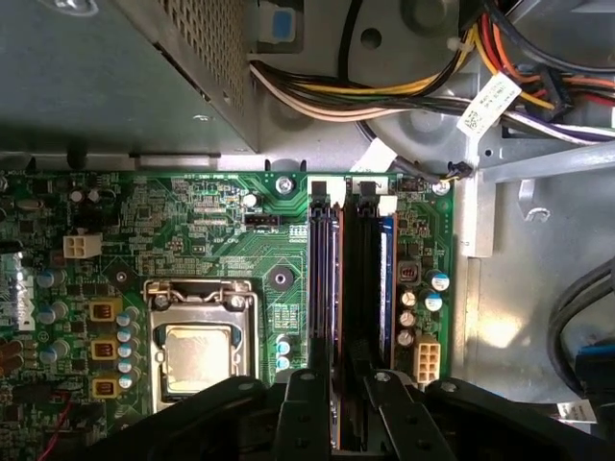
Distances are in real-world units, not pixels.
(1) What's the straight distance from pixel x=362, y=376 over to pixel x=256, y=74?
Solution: 125 mm
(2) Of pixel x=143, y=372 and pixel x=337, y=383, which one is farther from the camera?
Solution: Pixel x=143, y=372
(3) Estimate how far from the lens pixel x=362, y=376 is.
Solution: 123 mm
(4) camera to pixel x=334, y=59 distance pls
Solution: 180 mm
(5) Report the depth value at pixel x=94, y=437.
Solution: 184 mm
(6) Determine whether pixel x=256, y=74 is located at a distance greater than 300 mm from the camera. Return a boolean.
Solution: False
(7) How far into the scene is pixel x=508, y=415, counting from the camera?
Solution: 87 mm
